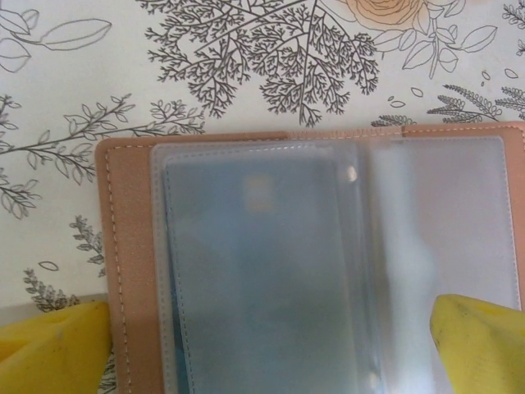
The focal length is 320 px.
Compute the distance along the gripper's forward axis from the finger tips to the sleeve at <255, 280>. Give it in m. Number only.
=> 0.013
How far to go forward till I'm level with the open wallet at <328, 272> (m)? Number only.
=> 0.020
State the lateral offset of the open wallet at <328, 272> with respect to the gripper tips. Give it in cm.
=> right 2.0
